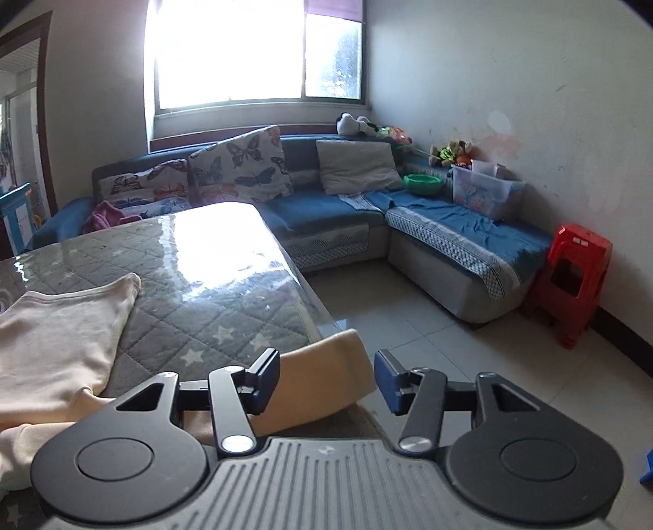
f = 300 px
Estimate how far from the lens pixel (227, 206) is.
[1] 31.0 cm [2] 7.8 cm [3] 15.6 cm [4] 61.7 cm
[4] 61.7 cm
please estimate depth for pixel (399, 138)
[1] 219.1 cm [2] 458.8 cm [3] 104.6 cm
[1] 219.1 cm
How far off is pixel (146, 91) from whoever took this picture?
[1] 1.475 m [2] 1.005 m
[1] 1.475 m
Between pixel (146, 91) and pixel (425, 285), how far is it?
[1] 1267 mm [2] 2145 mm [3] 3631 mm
[2] 2145 mm
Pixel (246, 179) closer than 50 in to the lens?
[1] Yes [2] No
[2] No
